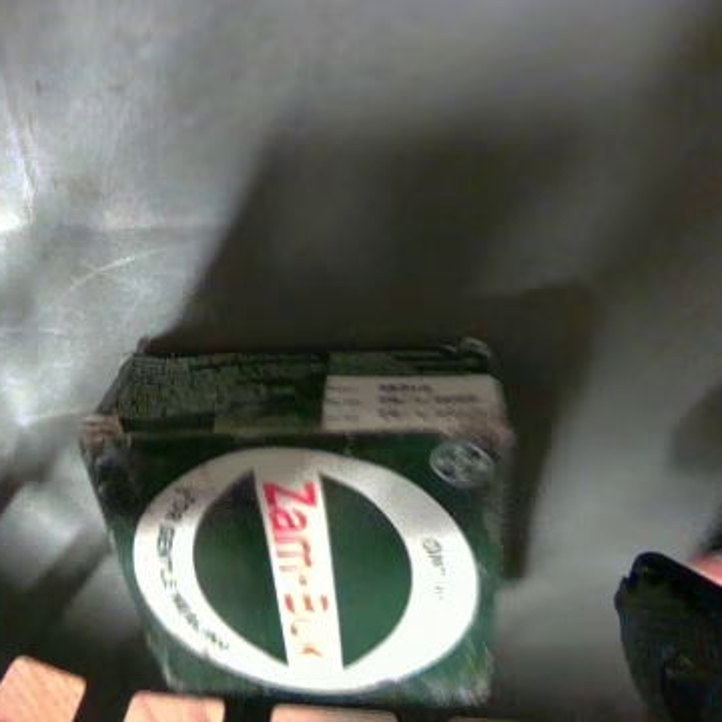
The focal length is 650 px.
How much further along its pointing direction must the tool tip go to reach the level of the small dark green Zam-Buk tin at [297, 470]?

0.7 cm

